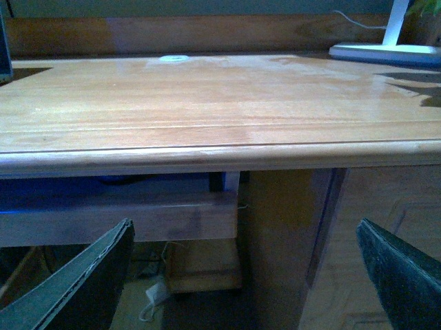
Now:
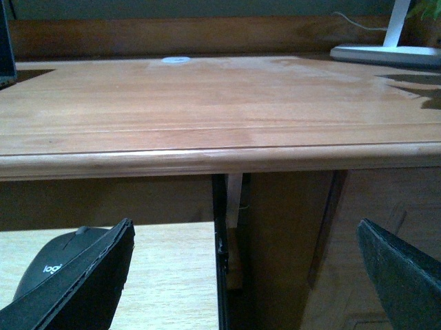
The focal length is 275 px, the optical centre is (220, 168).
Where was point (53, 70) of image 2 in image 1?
[50, 68]
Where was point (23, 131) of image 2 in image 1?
[17, 129]
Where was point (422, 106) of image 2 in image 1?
[421, 104]
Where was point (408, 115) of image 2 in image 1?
[407, 112]
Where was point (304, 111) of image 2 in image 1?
[303, 109]
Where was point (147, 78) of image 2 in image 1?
[144, 76]
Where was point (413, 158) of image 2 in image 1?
[412, 156]
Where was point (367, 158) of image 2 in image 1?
[366, 156]
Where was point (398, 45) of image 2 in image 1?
[397, 43]
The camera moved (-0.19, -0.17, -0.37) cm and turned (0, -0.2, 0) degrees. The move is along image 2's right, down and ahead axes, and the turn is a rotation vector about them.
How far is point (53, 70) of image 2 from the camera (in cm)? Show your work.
Match in image 1: (50, 68)
Lens distortion: small
With the camera's turn undone = (50, 68) rotated by (0, 0.2, 0) degrees = (51, 68)
Disparity in x = 51 - 53 = -2 px, too small to triangulate
Depth by eye: about 55.5 cm
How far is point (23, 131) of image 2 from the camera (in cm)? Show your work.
Match in image 1: (17, 129)
Lens distortion: small
With the camera's turn undone = (17, 129) rotated by (0, 0.2, 0) degrees = (18, 129)
Disparity in x = 18 - 23 = -5 px, too small to triangulate
Depth by eye: about 27.8 cm
